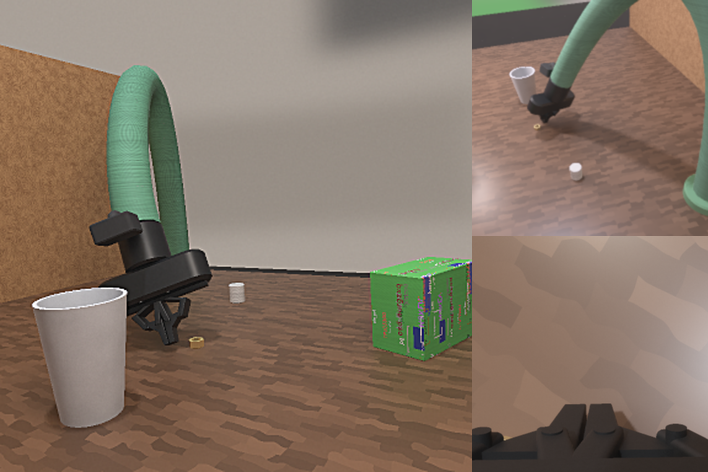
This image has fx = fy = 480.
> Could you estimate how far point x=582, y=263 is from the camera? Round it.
15 centimeters
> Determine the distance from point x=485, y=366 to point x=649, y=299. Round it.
6 centimeters
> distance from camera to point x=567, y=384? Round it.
14 centimeters
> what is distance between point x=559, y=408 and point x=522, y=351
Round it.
2 centimeters
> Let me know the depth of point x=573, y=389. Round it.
14 centimeters
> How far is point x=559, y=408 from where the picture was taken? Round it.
14 centimeters
